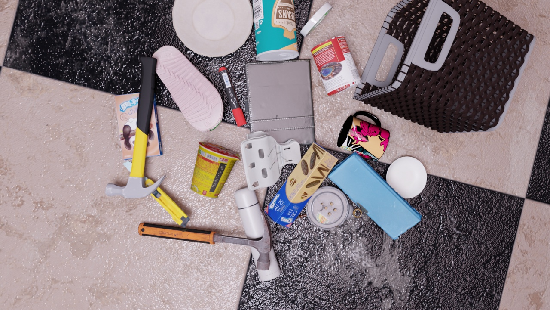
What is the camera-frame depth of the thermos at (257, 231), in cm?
94.5
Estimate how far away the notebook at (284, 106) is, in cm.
95.8
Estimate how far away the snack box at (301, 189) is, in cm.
93.0
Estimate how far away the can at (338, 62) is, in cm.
93.9
